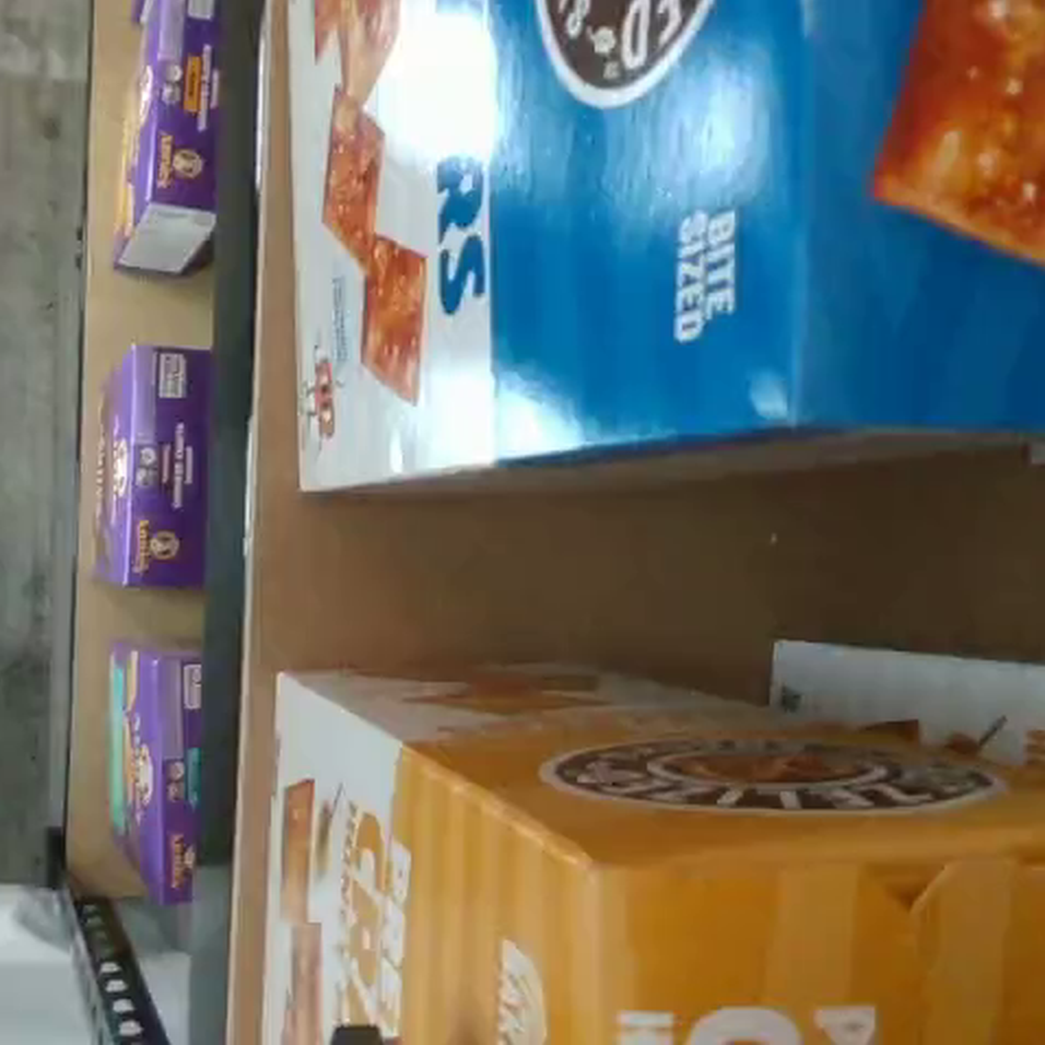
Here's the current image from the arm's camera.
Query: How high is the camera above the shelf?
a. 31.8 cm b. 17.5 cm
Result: a
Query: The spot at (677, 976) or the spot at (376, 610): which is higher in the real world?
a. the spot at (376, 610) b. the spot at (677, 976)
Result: b
